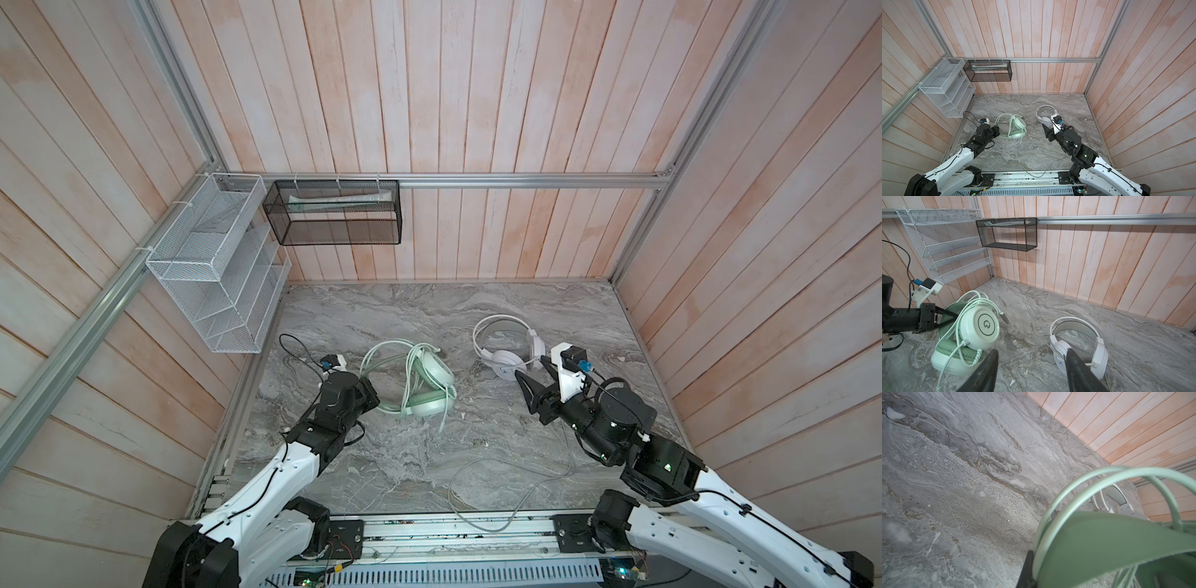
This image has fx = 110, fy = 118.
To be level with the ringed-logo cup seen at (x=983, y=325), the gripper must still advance 13.5 cm.
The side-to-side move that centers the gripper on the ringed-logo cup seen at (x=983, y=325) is 10.7 cm left.
